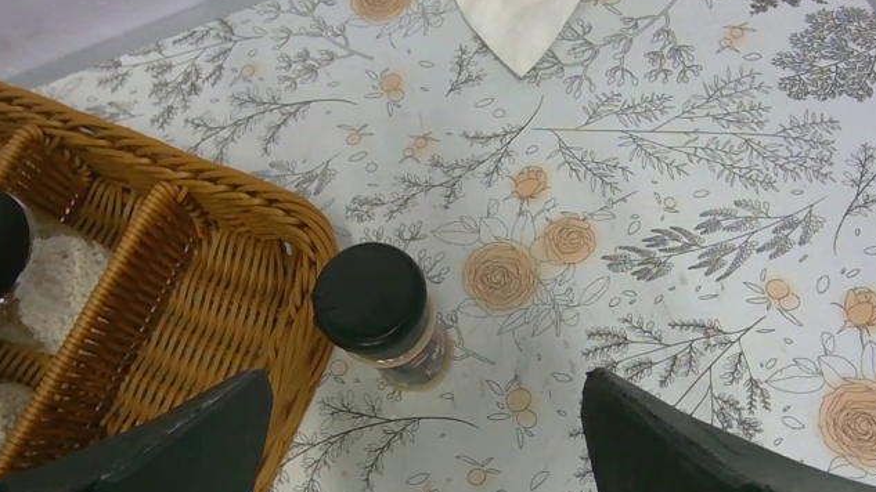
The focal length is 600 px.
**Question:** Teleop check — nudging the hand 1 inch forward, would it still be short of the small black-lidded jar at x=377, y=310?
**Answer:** yes

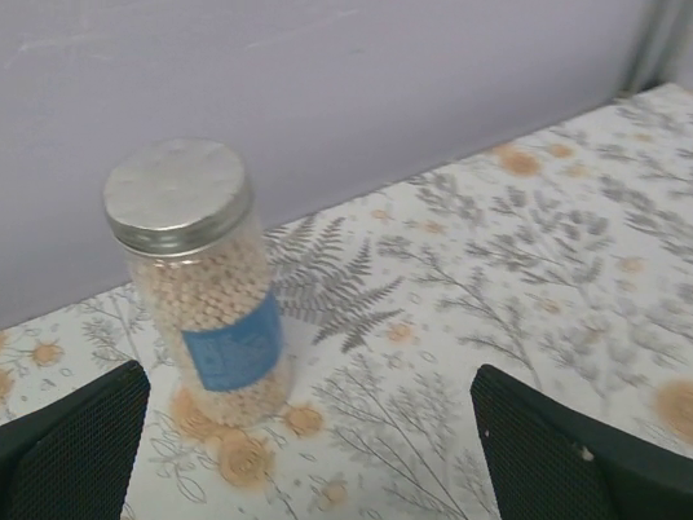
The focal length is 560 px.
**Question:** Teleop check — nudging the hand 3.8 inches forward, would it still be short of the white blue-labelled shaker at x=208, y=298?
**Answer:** no

